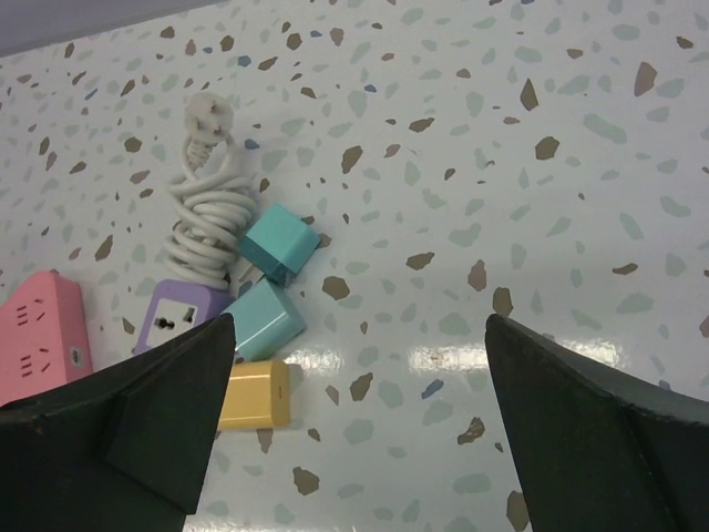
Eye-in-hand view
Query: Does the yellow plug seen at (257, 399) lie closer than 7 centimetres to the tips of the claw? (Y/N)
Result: N
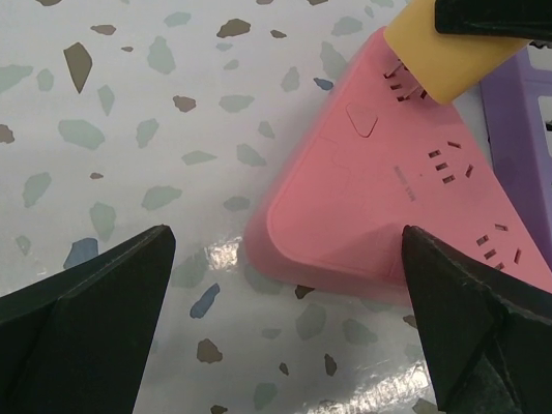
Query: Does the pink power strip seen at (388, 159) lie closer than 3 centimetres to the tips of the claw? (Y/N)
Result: N
